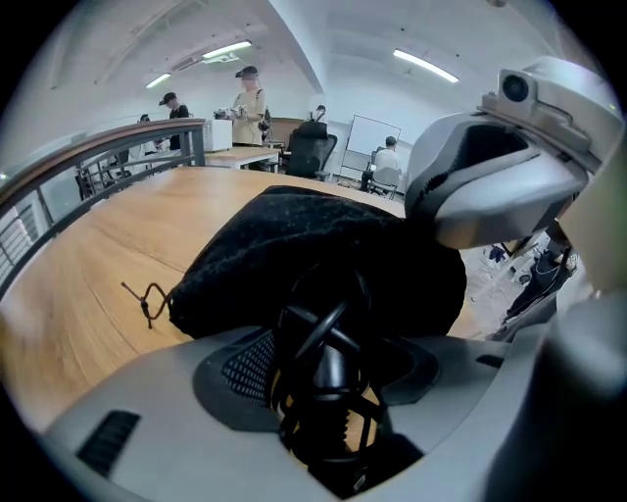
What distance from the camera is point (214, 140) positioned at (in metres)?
0.879

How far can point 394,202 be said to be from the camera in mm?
470

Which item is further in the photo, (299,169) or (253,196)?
(299,169)

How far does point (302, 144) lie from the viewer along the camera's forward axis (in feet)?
4.705

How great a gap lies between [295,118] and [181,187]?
168.26 inches

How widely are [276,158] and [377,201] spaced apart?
1507 millimetres

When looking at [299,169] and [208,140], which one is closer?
[208,140]

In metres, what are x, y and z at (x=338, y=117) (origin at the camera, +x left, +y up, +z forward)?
(-0.592, 3.262, 2.907)

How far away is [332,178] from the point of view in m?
3.741

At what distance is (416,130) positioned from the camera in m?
2.530

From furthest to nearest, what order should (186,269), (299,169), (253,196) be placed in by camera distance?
(299,169), (253,196), (186,269)

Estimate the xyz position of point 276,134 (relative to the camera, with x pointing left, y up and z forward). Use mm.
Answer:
(1046, 3194, 3454)

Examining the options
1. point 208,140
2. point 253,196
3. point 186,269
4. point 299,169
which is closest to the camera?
point 186,269

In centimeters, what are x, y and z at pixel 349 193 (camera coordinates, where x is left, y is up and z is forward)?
(-10.8, 17.4, 43.8)

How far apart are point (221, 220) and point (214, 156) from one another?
1017 mm

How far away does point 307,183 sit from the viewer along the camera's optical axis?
17.22 inches

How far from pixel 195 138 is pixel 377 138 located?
3827mm

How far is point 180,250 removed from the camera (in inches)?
6.09

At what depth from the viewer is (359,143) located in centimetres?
312.5

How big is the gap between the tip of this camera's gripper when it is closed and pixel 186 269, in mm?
158

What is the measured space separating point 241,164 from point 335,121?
3465 mm

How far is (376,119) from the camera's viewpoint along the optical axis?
270.0 centimetres

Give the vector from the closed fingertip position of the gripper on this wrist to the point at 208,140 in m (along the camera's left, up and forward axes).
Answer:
(0.852, 0.919, 0.758)

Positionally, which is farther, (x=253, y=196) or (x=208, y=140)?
(x=208, y=140)

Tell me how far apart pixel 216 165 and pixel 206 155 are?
5.54 inches
